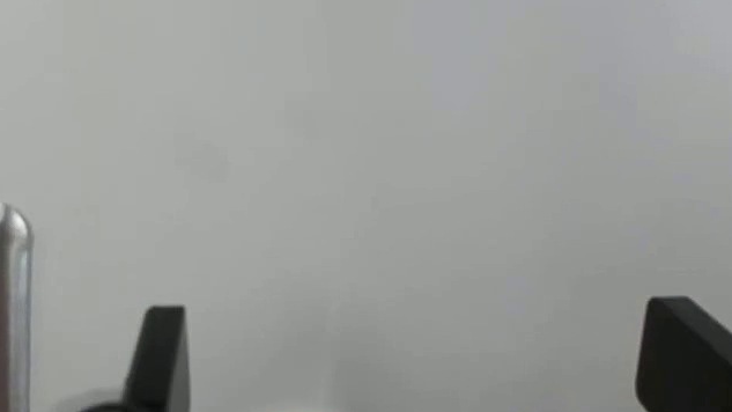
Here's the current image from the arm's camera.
The point at x=110, y=122 from the point at x=583, y=319, distance? Answer in millimetres.
Answer:
139 millimetres
The point at x=110, y=122 — depth? Answer in millimetres.
Answer:
214 millimetres
I need to know which of the point at x=693, y=410 and the point at x=138, y=159 is farther from the camera.
Answer:
The point at x=138, y=159
